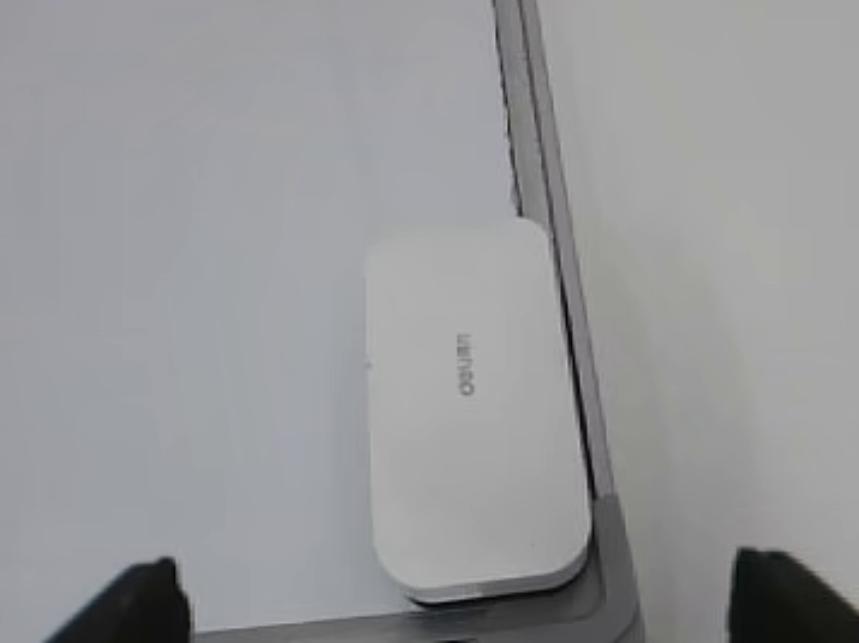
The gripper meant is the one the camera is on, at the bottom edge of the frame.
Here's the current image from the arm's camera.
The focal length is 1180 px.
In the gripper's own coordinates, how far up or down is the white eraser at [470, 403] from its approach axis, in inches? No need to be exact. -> down: 3
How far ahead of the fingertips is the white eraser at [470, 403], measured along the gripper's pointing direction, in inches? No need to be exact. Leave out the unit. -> 9
